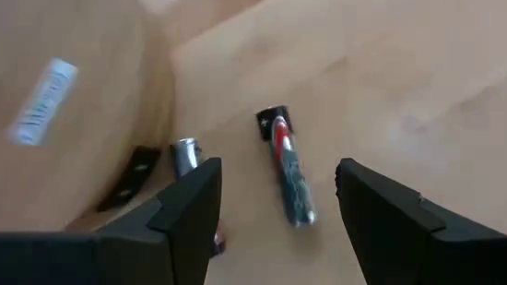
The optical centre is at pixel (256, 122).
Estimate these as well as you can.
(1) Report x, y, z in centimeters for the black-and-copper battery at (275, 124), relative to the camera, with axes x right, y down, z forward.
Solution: (0.9, 0.1, 13.7)
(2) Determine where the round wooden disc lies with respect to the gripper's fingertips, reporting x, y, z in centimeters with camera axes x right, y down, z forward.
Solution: (-9.8, -6.7, 1.6)
